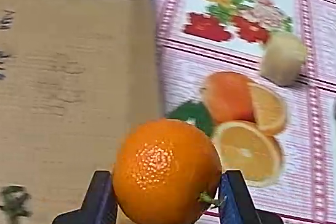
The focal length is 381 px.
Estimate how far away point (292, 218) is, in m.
0.203
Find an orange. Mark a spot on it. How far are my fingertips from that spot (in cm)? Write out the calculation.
Where the fingertips would meet: pixel (165, 183), depth ≈ 13.1 cm
Orange: pixel (167, 173), depth ≈ 10.5 cm
Forward = object depth - fingertip depth = 10.5 - 13.1 = -2.6 cm
Right of the fingertips ≈ 0.1 cm
Down from the fingertips ≈ -1.0 cm
Distance = sqrt(forward^2 + right^2 + down^2) = sqrt((-2.6)^2 + 0.1^2 + (-1.0)^2) = 2.8 cm
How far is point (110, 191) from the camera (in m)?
0.111
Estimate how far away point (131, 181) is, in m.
0.107
